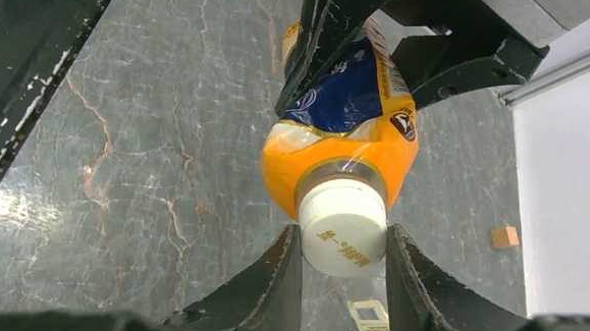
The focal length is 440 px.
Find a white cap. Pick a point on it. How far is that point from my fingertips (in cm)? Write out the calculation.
Where the fingertips would meet: pixel (345, 232), depth ≈ 15.0 cm
White cap: pixel (341, 226), depth ≈ 14.0 cm
Forward = object depth − fingertip depth = 14.0 − 15.0 = -1.0 cm
Right of the fingertips ≈ -0.1 cm
Down from the fingertips ≈ -0.3 cm
Straight-line distance = √(forward² + right² + down²) = √((-1.0)² + (-0.1)² + (-0.3)²) = 1.0 cm
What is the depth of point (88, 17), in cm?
36.2
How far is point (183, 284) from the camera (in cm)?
35.2
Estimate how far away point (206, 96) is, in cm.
41.9
